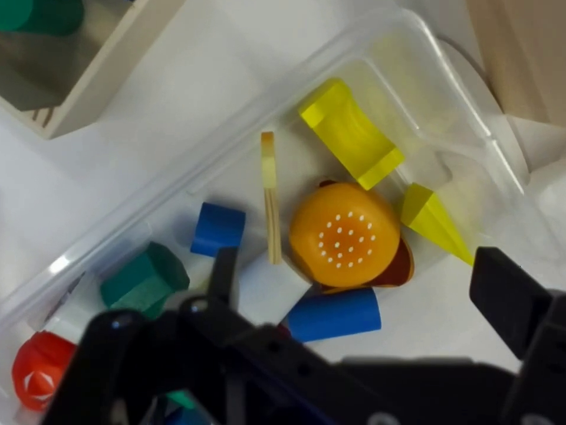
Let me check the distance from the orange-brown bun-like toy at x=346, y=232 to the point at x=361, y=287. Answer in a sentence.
As the crow flies, the orange-brown bun-like toy at x=346, y=232 to the point at x=361, y=287 is 50 millimetres.
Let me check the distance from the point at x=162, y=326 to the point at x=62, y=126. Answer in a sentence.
As the crow flies, the point at x=162, y=326 to the point at x=62, y=126 is 148 millimetres.
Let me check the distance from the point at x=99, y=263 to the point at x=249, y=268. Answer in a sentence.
As the crow flies, the point at x=99, y=263 to the point at x=249, y=268 is 102 millimetres.
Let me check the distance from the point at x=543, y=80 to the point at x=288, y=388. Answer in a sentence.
As the crow flies, the point at x=543, y=80 to the point at x=288, y=388 is 224 millimetres.
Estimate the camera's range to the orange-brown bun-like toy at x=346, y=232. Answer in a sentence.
In camera coordinates, the orange-brown bun-like toy at x=346, y=232 has a depth of 268 millimetres.
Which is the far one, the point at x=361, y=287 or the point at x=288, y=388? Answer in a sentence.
For the point at x=361, y=287 versus the point at x=288, y=388, the deeper object is the point at x=361, y=287.
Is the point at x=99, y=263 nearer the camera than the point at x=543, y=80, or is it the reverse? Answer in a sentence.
Between the point at x=99, y=263 and the point at x=543, y=80, the one that comes first in depth is the point at x=543, y=80.
